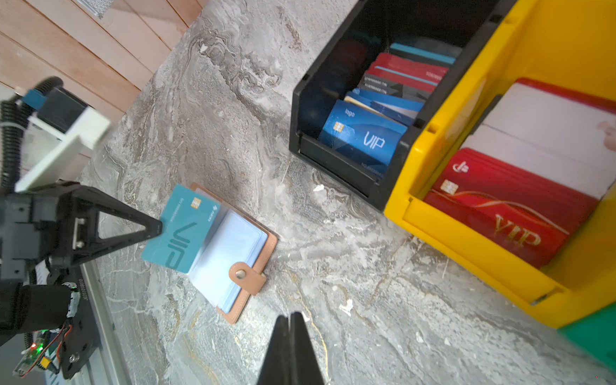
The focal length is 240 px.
Input: Roughly how far is the black bin seen at (x=334, y=168) from the teal credit card seen at (x=178, y=237) in the actual scene? (in m) Reply in plain English.
Output: Measured in 3D, the distance from the black bin seen at (x=334, y=168) to the teal credit card seen at (x=178, y=237) is 0.187 m.
Input: Roughly how far is the spot at (x=527, y=356) from the yellow bin seen at (x=476, y=241) in the actual scene? (in m) Reply in plain English.
Output: Measured in 3D, the distance from the spot at (x=527, y=356) to the yellow bin seen at (x=476, y=241) is 0.087 m.
Input: Roughly how far is the spot at (x=384, y=344) from the spot at (x=510, y=76) in the actual scene? (in m) Reply in plain English.
Output: Measured in 3D, the distance from the spot at (x=384, y=344) to the spot at (x=510, y=76) is 0.252 m.
Input: Roughly how far is the spot at (x=531, y=87) from the spot at (x=344, y=50) in the actual scene? (in m) Reply in plain English.
Output: Measured in 3D, the distance from the spot at (x=531, y=87) to the spot at (x=344, y=50) is 0.157 m.
Input: Roughly how far is the spot at (x=480, y=365) from the spot at (x=451, y=70) in the actual scene? (in m) Reply in plain English.
Output: Measured in 3D, the distance from the spot at (x=480, y=365) to the spot at (x=451, y=70) is 0.204 m.
Input: Please report the distance between the lens and the black bin seen at (x=334, y=168). (in m) Reply in plain English.
Output: The distance from the camera to the black bin seen at (x=334, y=168) is 0.237 m.
Input: Who is nearer to the camera, the yellow bin seen at (x=476, y=241) or the teal credit card seen at (x=178, y=237)? Reply in plain English.
Output: Of the teal credit card seen at (x=178, y=237) and the yellow bin seen at (x=476, y=241), the one nearer the lens is the yellow bin.
Input: depth from camera for the spot at (x=531, y=87)
(in m) Reply in plain English.
Output: The depth of the spot at (x=531, y=87) is 0.210 m.
